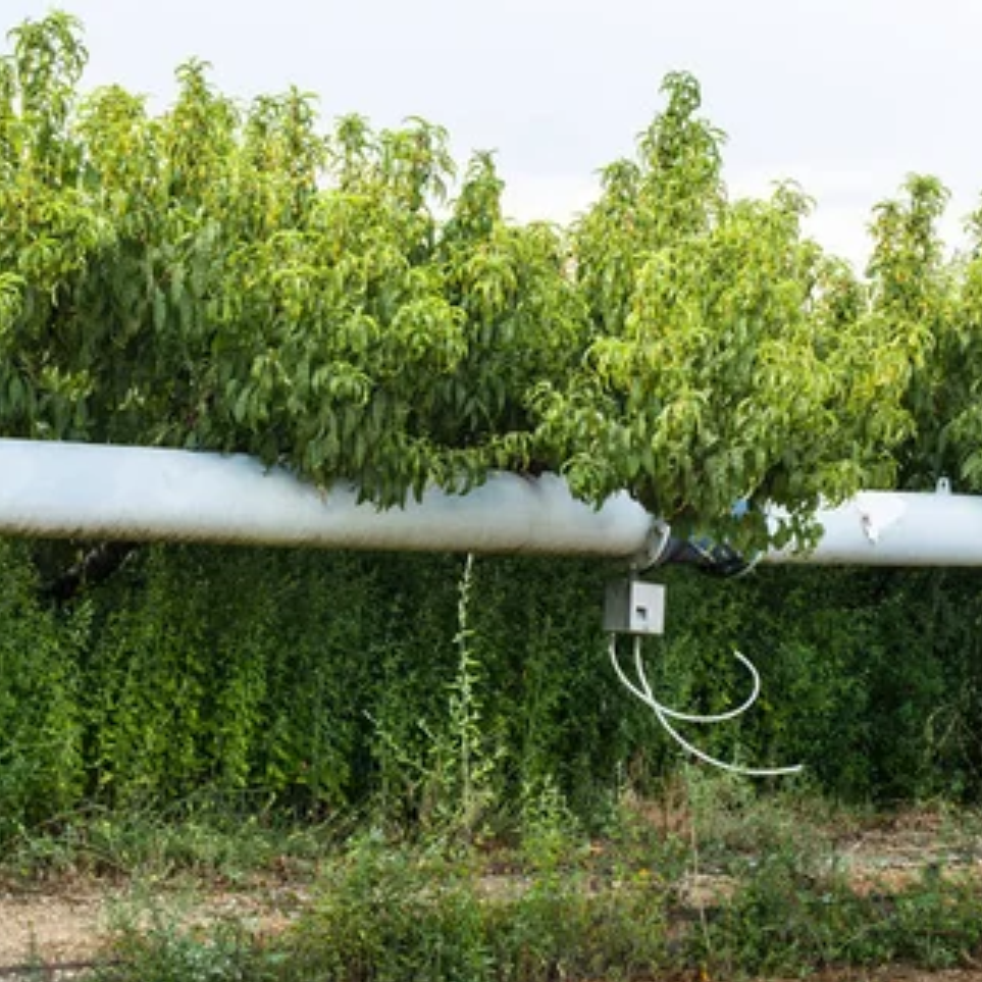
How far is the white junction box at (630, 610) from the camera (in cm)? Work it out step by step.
Endpoints: (603, 607), (665, 606)
Actual size ≈ 27.0 cm
Size in the image = √((665 - 603)² + (607 - 606)²) = 62 px
Focal length ≈ 2420 px
Depth = focal length · actual size / size in the image = 2420 · 27.0 / 62 = 1053.9 cm
